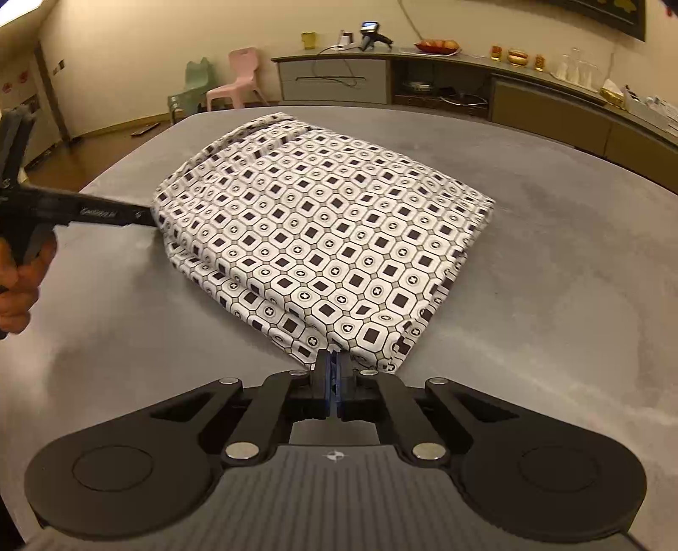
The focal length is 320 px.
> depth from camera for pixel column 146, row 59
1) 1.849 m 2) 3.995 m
1) 1.849 m
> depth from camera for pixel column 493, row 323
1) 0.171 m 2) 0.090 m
1) 0.171 m
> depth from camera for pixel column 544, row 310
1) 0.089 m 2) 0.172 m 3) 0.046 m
2) 0.172 m
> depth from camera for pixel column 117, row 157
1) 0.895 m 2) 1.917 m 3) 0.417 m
2) 1.917 m
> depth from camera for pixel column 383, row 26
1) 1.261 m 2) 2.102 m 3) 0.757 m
1) 1.261 m
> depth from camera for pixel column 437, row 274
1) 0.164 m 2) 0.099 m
1) 0.164 m
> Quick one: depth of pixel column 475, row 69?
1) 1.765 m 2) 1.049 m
2) 1.049 m
